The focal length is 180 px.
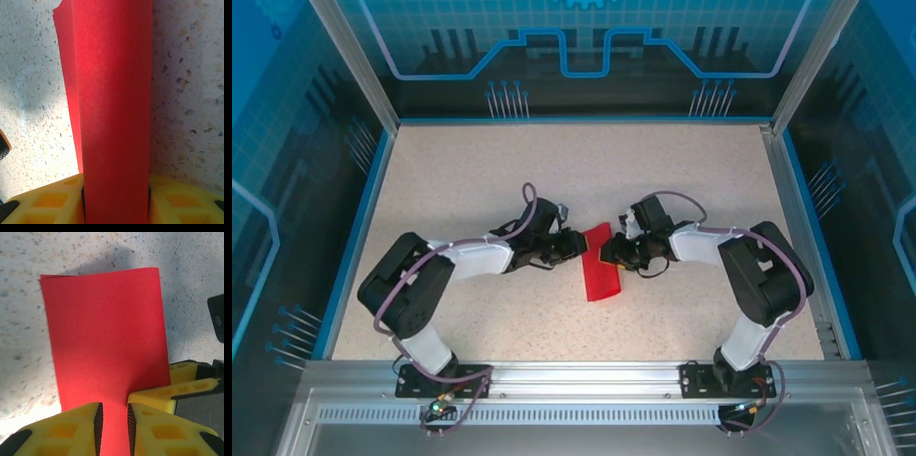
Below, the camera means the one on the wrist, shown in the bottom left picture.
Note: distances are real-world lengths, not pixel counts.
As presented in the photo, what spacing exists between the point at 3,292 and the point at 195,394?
0.123 meters

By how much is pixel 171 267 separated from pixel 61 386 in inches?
6.73

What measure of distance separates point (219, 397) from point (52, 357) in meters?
0.105

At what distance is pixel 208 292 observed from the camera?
28.3 cm

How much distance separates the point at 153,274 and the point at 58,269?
65 millimetres

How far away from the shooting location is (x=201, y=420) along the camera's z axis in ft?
0.360

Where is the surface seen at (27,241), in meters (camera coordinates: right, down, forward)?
(-0.047, -0.057, 0.101)

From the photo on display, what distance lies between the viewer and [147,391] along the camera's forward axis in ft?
0.438

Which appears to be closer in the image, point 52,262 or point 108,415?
point 52,262

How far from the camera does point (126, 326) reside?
0.130 m

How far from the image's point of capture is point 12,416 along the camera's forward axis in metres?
0.106

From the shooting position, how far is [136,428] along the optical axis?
0.212 feet

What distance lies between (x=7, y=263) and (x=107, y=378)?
92 millimetres

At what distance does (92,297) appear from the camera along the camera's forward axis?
122mm

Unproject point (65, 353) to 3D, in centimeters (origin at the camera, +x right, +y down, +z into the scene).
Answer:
(-3.1, 0.6, 12.1)

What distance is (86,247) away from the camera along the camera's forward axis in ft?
0.416

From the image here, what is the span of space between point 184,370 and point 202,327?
14.6 cm

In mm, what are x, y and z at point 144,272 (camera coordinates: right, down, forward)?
(23, -50, 128)

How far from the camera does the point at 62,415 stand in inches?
2.93

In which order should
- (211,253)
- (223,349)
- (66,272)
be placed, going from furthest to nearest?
(223,349), (211,253), (66,272)

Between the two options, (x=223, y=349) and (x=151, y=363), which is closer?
(x=151, y=363)

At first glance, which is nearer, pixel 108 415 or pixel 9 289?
pixel 9 289

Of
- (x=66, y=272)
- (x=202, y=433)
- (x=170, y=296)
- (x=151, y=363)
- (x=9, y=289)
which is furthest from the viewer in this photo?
(x=170, y=296)
